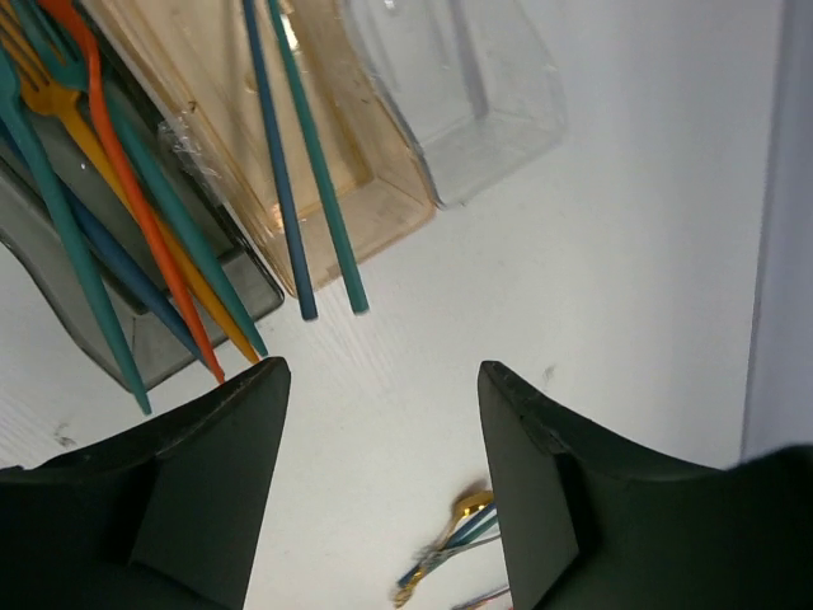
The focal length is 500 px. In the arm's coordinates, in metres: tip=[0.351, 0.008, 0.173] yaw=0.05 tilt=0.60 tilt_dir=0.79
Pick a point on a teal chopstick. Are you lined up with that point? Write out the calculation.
Teal chopstick: pixel (353, 285)
Spot straight below the gripper: (299, 265)
Error right in the picture ≈ 0.023 m
Error up in the picture ≈ -0.010 m
Picture right, in the arm's axes = (cos(yaw), sin(yaw)) = (cos(0.05), sin(0.05)) = (0.999, 0.050)
Picture up, in the arm's axes = (-sin(yaw), cos(yaw)) = (-0.050, 0.999)
Move = error right × picture right + error up × picture up = 0.023 × (0.999, 0.050) + (-0.010) × (-0.050, 0.999) = (0.023, -0.009) m
Goal = tip + move = (0.351, 0.008) + (0.023, -0.009) = (0.374, -0.001) m
Distance to move = √(0.023² + (-0.009)²) = 0.025 m
Lined up (within 0.02 m)? 0.025 ≥ 0.02, so no
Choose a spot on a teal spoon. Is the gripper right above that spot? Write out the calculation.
Teal spoon: pixel (55, 47)
Spot straight below the gripper: (299, 265)
Error right in the picture ≈ -0.074 m
Error up in the picture ≈ 0.086 m
Picture right, in the arm's axes = (cos(yaw), sin(yaw)) = (cos(0.05), sin(0.05)) = (0.999, 0.050)
Picture up, in the arm's axes = (-sin(yaw), cos(yaw)) = (-0.050, 0.999)
Move = error right × picture right + error up × picture up = -0.074 × (0.999, 0.050) + 0.086 × (-0.050, 0.999) = (-0.078, 0.082) m
Goal = tip + move = (0.351, 0.008) + (-0.078, 0.082) = (0.273, 0.090) m
Distance to move = √((-0.078)² + 0.082²) = 0.113 m
Lined up (within 0.02 m)? 0.113 ≥ 0.02, so no
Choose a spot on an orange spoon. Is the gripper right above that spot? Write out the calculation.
Orange spoon: pixel (99, 107)
Spot straight below the gripper: (299, 265)
Error right in the picture ≈ -0.063 m
Error up in the picture ≈ 0.065 m
Picture right, in the arm's axes = (cos(yaw), sin(yaw)) = (cos(0.05), sin(0.05)) = (0.999, 0.050)
Picture up, in the arm's axes = (-sin(yaw), cos(yaw)) = (-0.050, 0.999)
Move = error right × picture right + error up × picture up = -0.063 × (0.999, 0.050) + 0.065 × (-0.050, 0.999) = (-0.066, 0.062) m
Goal = tip + move = (0.351, 0.008) + (-0.066, 0.062) = (0.285, 0.070) m
Distance to move = √((-0.066)² + 0.062²) = 0.091 m
Lined up (within 0.02 m)? 0.091 ≥ 0.02, so no
